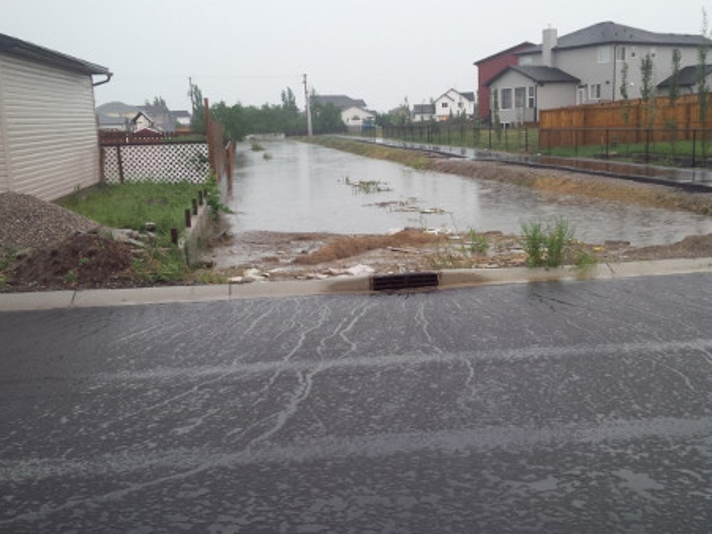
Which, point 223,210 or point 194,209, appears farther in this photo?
point 223,210

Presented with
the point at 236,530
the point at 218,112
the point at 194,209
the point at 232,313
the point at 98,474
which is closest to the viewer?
the point at 236,530

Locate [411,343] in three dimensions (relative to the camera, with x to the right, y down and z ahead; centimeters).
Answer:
(47, 65, 661)

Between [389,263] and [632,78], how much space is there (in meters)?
56.0

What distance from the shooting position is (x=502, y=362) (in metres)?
5.97

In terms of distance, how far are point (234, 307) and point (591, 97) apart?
5720cm

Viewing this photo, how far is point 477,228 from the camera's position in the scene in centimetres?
1562

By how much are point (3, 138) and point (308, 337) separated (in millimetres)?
11264

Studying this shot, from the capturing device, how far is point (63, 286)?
9.19 meters

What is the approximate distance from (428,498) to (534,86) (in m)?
60.2

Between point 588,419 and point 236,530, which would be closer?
point 236,530

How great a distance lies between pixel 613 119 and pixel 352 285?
3093 centimetres

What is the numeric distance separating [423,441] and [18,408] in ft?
9.30

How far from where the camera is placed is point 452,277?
911 centimetres

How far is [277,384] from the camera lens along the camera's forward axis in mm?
5693

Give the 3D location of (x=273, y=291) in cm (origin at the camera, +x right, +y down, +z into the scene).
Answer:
(-93, 28, 895)

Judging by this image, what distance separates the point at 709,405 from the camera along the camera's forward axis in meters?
4.90

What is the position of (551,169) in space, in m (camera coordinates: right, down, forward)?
(6.80, -3.38, 26.81)

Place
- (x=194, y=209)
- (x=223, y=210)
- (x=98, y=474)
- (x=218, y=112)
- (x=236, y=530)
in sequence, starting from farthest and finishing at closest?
(x=218, y=112)
(x=223, y=210)
(x=194, y=209)
(x=98, y=474)
(x=236, y=530)

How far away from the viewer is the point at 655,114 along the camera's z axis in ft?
118

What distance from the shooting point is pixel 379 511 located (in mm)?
3769

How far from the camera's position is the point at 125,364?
6.41m

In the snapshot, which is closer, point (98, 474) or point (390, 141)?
point (98, 474)
